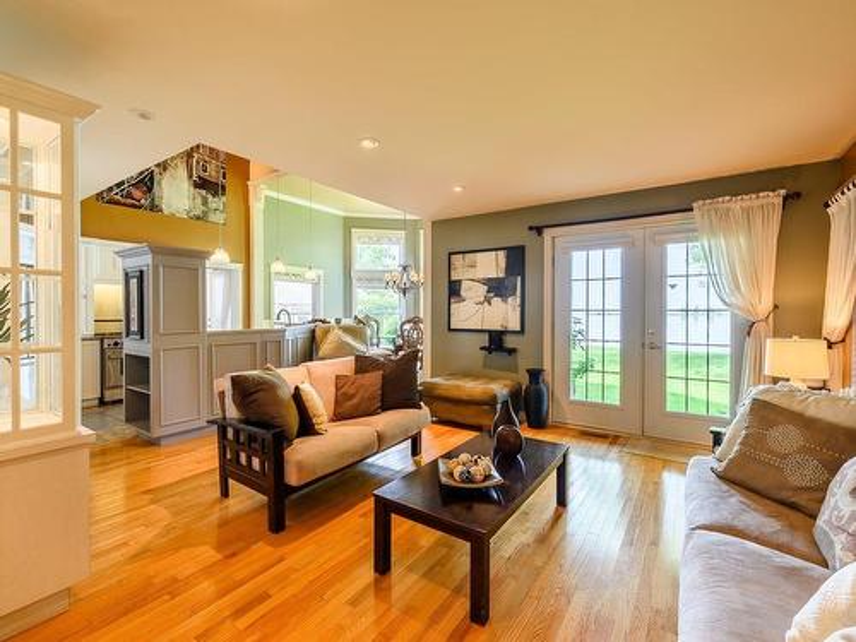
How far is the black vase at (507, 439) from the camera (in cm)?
239.1
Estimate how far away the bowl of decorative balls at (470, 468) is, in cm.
200.5
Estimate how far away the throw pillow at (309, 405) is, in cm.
277.5
